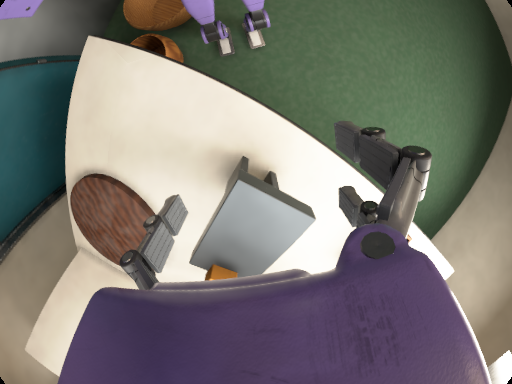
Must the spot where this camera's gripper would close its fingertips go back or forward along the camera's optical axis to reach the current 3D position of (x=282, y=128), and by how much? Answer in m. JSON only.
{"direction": "forward", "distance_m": 0.255}

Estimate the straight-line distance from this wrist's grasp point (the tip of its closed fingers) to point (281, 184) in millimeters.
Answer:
332

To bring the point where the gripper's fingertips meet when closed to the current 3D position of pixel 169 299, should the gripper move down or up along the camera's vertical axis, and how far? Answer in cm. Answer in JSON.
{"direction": "down", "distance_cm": 2.6}

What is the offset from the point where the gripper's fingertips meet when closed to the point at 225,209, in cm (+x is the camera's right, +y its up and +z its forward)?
(-4.3, -2.8, 10.9)

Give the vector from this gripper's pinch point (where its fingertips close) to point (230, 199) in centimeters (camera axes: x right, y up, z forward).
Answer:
(-3.5, -1.4, 10.1)

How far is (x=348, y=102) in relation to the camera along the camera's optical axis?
1.180 metres

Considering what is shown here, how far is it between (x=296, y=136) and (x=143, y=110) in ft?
1.204

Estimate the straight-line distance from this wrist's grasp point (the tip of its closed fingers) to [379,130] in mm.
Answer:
95

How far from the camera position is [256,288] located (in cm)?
3.2

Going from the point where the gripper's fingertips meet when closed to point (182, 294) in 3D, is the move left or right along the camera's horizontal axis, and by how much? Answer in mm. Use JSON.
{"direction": "left", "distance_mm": 16}

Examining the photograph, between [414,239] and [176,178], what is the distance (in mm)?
939

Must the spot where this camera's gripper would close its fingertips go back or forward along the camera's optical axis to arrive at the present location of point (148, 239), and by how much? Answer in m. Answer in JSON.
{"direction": "back", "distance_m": 0.044}

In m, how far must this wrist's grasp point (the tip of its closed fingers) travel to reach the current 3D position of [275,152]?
0.300

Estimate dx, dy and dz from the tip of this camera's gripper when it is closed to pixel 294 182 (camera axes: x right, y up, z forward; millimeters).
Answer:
(95, 20, 323)

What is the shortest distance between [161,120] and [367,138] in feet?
1.418

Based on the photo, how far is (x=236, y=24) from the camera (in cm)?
91.1

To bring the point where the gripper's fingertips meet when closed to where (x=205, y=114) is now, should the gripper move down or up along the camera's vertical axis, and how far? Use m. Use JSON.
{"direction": "up", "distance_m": 0.165}

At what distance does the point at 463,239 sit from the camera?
147.0 centimetres

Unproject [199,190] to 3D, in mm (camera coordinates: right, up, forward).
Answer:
(-147, 4, 480)

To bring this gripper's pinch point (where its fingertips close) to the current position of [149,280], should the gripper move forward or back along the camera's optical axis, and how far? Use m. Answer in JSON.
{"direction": "back", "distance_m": 0.073}
